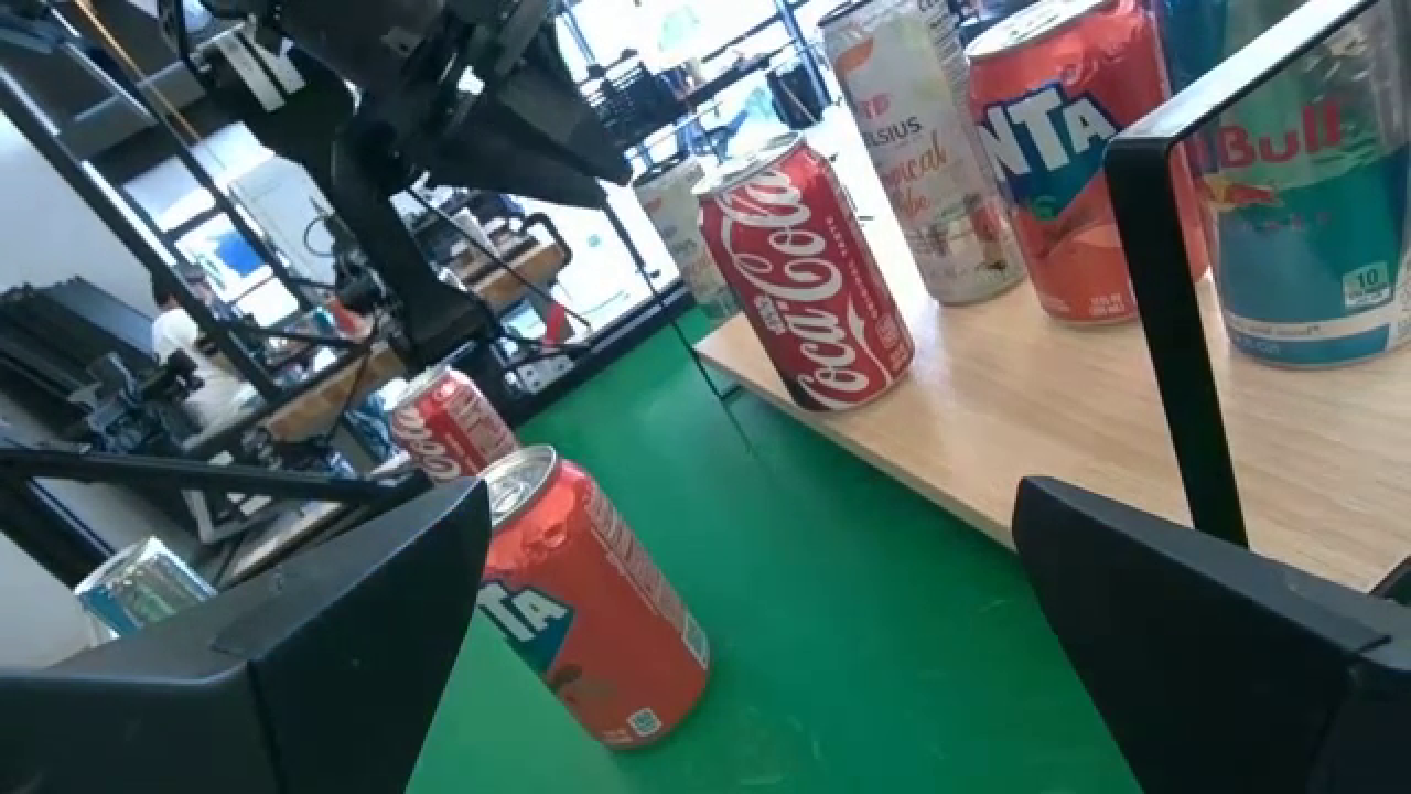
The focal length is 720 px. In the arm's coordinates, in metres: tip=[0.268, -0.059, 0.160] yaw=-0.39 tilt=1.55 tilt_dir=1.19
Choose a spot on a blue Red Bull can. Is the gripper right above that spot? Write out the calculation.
Blue Red Bull can: pixel (1301, 155)
Going straight down, the gripper lands: below the image
Offset right in the image: about 0.157 m
Offset up in the image: about 0.108 m
Image right, in the arm's axes = (cos(yaw), sin(yaw)) = (cos(-0.39), sin(-0.39)) = (0.925, -0.380)
Image up, in the arm's axes = (-sin(yaw), cos(yaw)) = (0.380, 0.925)
Move = offset right * image right + offset up * image up = 0.157 * (0.925, -0.380) + 0.108 * (0.380, 0.925) = (0.186, 0.040) m
Target = tip + move = (0.268, -0.059) + (0.186, 0.040) = (0.454, -0.019) m
Distance to move = sqrt(0.186^2 + 0.040^2) = 0.190 m
Lined up (within 0.02 m)? 0.190 >= 0.02, so no
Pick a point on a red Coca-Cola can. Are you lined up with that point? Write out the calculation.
Red Coca-Cola can: pixel (781, 228)
Going straight down, the gripper lands: below the image
Offset right in the image: about 0.027 m
Offset up in the image: about 0.208 m
Image right, in the arm's axes = (cos(yaw), sin(yaw)) = (cos(-0.39), sin(-0.39)) = (0.925, -0.380)
Image up, in the arm's axes = (-sin(yaw), cos(yaw)) = (0.380, 0.925)
Move = offset right * image right + offset up * image up = 0.027 * (0.925, -0.380) + 0.208 * (0.380, 0.925) = (0.104, 0.182) m
Target = tip + move = (0.268, -0.059) + (0.104, 0.182) = (0.372, 0.123) m
Distance to move = sqrt(0.104^2 + 0.182^2) = 0.210 m
Lined up (within 0.02 m)? 0.210 >= 0.02, so no
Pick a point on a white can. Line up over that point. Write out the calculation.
White can: pixel (878, 40)
Going straight down, the gripper lands: below the image
Offset right in the image: about 0.101 m
Offset up in the image: about 0.245 m
Image right, in the arm's axes = (cos(yaw), sin(yaw)) = (cos(-0.39), sin(-0.39)) = (0.925, -0.380)
Image up, in the arm's axes = (-sin(yaw), cos(yaw)) = (0.380, 0.925)
Move = offset right * image right + offset up * image up = 0.101 * (0.925, -0.380) + 0.245 * (0.380, 0.925) = (0.187, 0.188) m
Target = tip + move = (0.268, -0.059) + (0.187, 0.188) = (0.455, 0.129) m
Distance to move = sqrt(0.187^2 + 0.188^2) = 0.265 m
Already lined up (within 0.02 m)? 0.265 >= 0.02, so no
